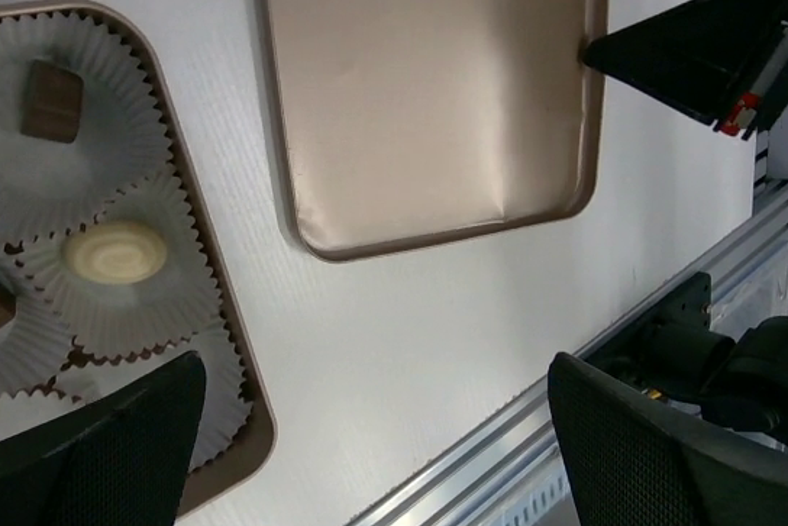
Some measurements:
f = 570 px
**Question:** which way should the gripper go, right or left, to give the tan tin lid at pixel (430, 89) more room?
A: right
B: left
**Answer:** B

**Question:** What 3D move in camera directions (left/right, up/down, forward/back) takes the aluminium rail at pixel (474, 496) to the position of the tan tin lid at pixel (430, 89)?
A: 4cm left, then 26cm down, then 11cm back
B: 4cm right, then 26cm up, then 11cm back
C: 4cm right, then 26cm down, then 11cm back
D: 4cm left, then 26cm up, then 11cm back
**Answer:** D

